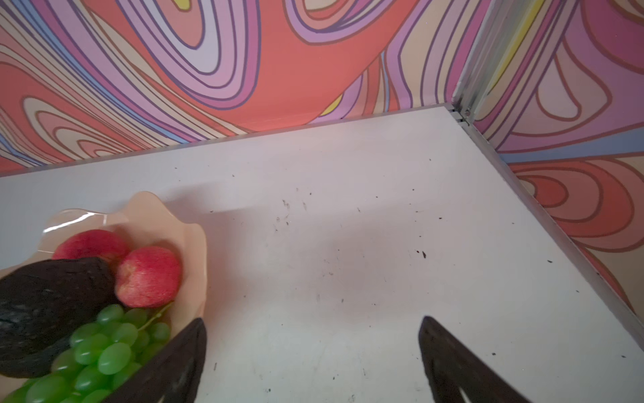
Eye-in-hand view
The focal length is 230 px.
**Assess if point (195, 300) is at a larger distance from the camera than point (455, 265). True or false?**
false

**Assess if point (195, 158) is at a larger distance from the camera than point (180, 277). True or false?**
true

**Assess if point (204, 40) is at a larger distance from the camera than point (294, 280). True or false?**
true

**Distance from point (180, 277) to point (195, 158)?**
21.9 centimetres

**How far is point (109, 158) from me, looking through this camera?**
43.9 centimetres

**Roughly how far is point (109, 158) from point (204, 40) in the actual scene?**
29.4 centimetres

